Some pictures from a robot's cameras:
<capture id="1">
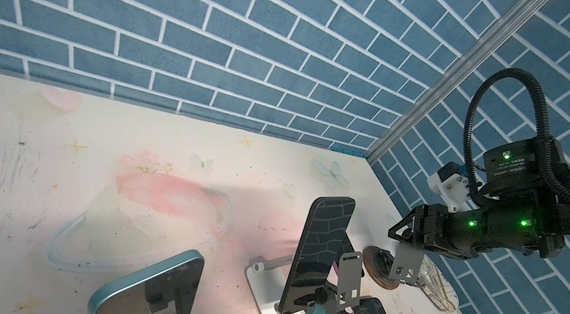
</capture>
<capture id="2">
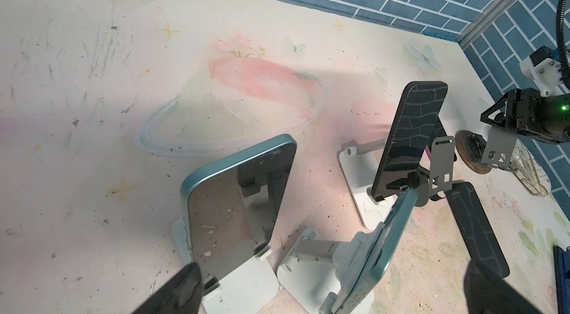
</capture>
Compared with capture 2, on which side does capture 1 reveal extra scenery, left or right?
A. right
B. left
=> A.
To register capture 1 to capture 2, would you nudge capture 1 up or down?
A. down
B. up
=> B.
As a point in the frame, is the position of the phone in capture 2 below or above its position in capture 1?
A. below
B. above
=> B.
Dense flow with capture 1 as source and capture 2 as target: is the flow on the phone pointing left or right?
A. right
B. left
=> A.
